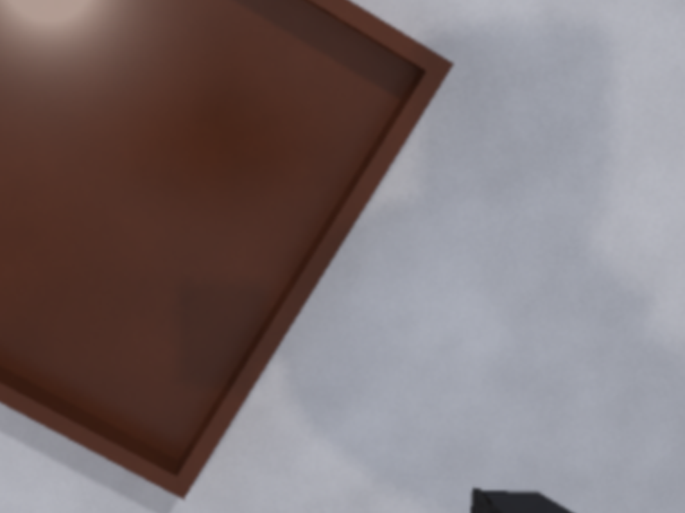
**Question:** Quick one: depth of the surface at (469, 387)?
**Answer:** 26.2 cm

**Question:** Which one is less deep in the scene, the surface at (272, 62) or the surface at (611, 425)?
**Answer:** the surface at (272, 62)

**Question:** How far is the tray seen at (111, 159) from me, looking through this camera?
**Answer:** 22.7 cm

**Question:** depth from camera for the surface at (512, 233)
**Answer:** 25.2 cm

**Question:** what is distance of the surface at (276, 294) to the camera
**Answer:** 24.4 cm

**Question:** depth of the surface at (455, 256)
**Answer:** 25.1 cm

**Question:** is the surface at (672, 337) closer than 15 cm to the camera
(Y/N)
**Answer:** N

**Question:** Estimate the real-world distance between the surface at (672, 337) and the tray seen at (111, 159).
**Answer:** 17.1 cm

